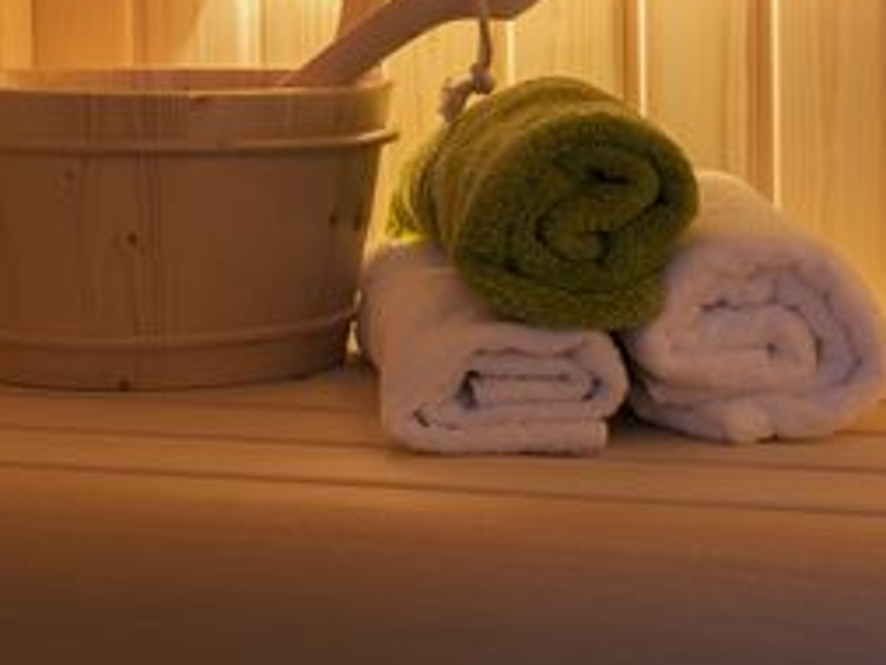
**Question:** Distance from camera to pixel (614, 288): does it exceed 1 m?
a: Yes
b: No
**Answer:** a: Yes

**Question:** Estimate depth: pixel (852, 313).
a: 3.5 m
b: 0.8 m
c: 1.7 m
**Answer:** c: 1.7 m

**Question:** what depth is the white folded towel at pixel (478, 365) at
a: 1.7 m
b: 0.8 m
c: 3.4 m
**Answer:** a: 1.7 m

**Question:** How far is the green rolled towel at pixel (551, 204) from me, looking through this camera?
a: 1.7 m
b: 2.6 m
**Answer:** a: 1.7 m

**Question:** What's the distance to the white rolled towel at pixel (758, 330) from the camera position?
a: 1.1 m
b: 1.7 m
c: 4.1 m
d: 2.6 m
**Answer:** b: 1.7 m

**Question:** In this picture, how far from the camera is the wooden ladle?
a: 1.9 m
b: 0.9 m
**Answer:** a: 1.9 m

